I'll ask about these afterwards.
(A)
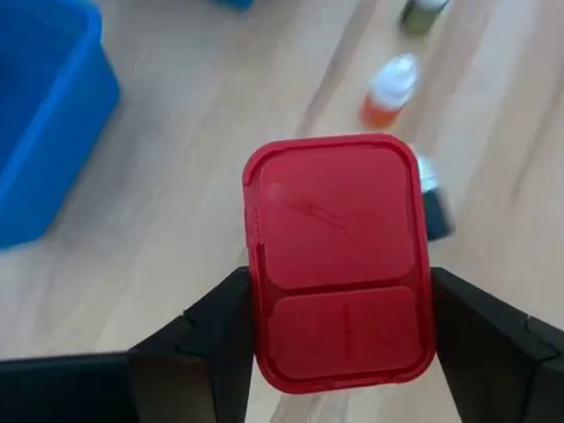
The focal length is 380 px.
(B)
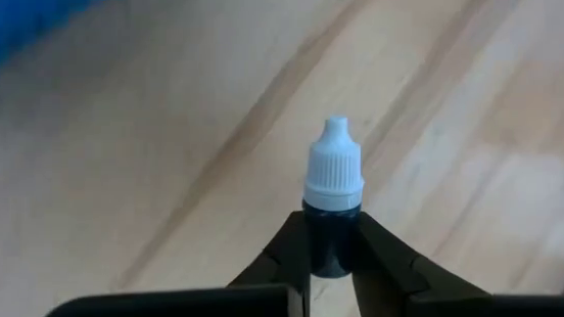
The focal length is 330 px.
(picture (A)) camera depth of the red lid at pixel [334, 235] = 9.4 cm
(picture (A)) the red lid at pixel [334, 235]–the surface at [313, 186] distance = 1.3 cm
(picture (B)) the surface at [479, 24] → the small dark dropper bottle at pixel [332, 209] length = 13.0 cm
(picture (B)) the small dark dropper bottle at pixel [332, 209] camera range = 9.0 cm
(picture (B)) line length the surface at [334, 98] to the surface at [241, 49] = 4.2 cm
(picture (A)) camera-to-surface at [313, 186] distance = 9.5 cm
